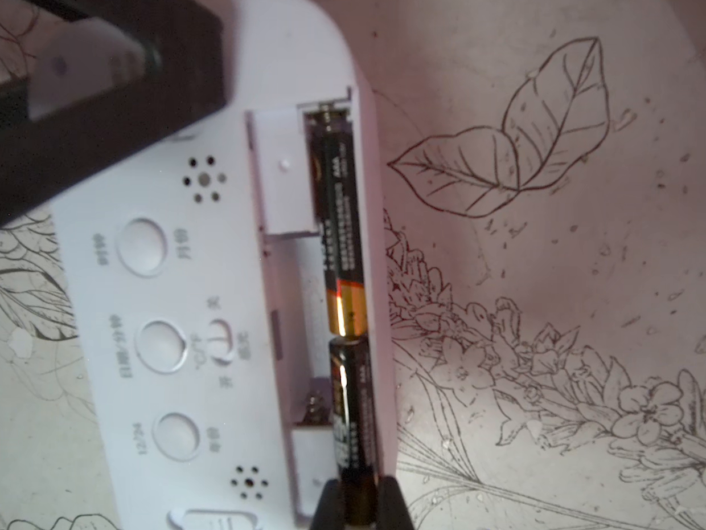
Prompt: Would the left-right distance between the held battery at pixel [354, 421] and the alarm at pixel [177, 302] start shrinking if the held battery at pixel [354, 421] rolled toward the left of the picture?
Response: yes

Prompt: To reach the alarm at pixel [177, 302] starting at the seated battery at pixel [341, 215], which would be the wrong way to move in the image, left or right?
Response: right

Prompt: Reading the picture upward from its lower edge, which comes last, the seated battery at pixel [341, 215] or the held battery at pixel [354, 421]?
Response: the seated battery

Prompt: If y increases upward from the bottom of the image, is the y of the seated battery at pixel [341, 215] minus the y of the alarm at pixel [177, 302] positive or negative?
Response: positive

